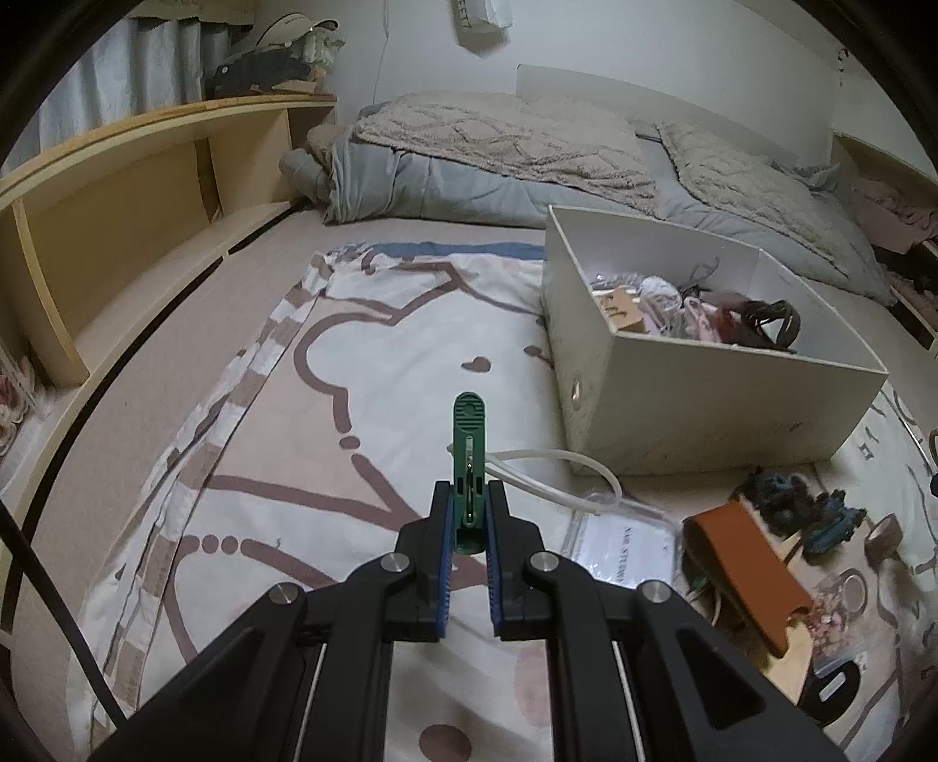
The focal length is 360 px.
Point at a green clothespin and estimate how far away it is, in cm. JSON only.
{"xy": [467, 408], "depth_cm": 11.8}
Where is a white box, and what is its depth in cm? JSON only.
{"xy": [643, 403], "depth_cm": 18.6}
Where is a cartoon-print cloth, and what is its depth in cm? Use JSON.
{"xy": [320, 438], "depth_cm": 23.6}
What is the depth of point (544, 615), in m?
0.06
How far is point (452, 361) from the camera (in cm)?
31.7
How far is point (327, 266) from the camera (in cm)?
41.0
